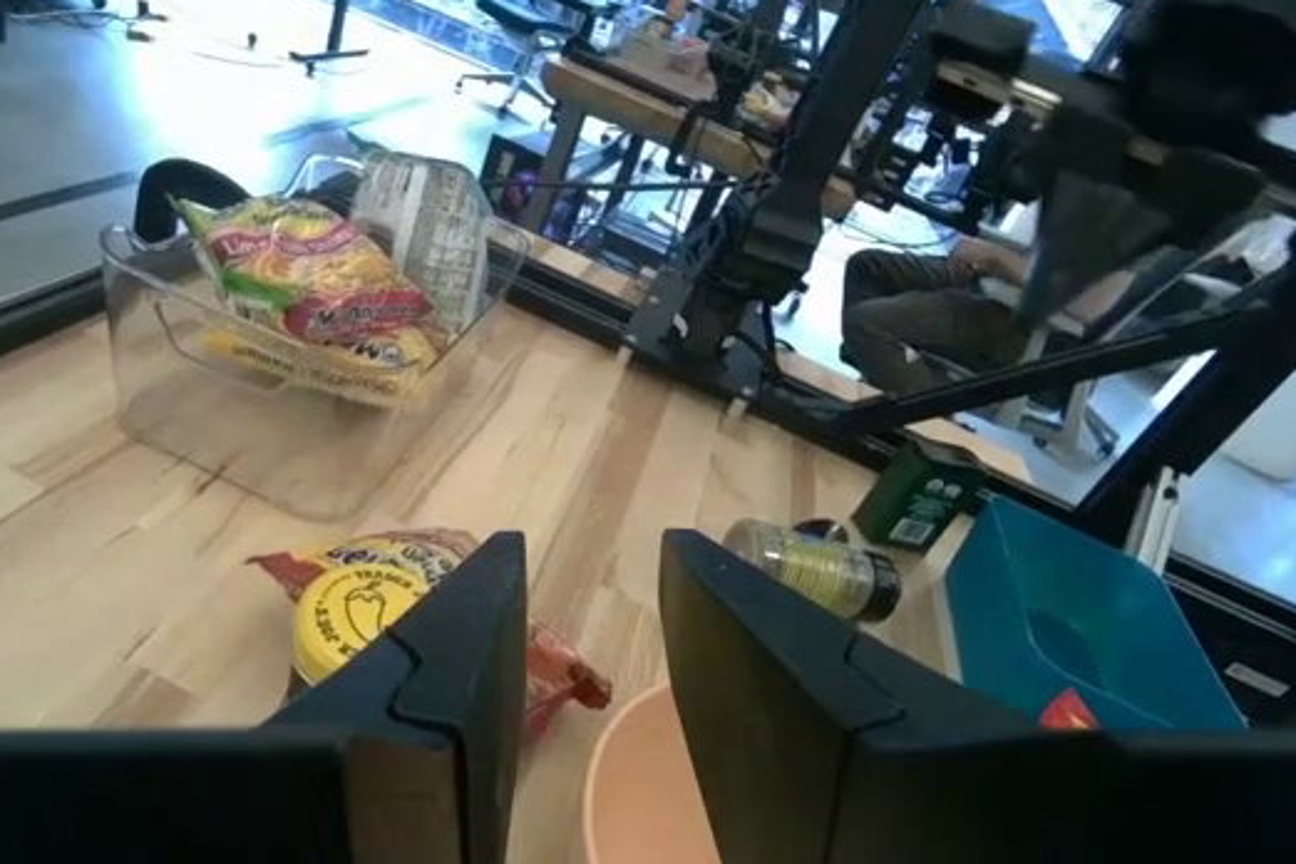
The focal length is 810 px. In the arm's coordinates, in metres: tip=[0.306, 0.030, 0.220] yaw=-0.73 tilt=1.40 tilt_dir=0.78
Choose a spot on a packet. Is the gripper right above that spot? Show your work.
Packet: at (423, 552)
Going straight down, the gripper lands: below the image
Error right in the image: about -0.006 m
Error up in the image: about 0.188 m
Image right, in the arm's axes = (cos(yaw), sin(yaw)) = (cos(-0.73), sin(-0.73)) = (0.745, -0.667)
Image up, in the arm's axes = (-sin(yaw), cos(yaw)) = (0.667, 0.745)
Move = error right * image right + error up * image up = -0.006 * (0.745, -0.667) + 0.188 * (0.667, 0.745) = (0.121, 0.144) m
Goal = tip + move = (0.306, 0.030) + (0.121, 0.144) = (0.427, 0.174) m
Distance to move = sqrt(0.121^2 + 0.144^2) = 0.188 m
Lined up (within 0.02 m)? 0.188 >= 0.02, so no
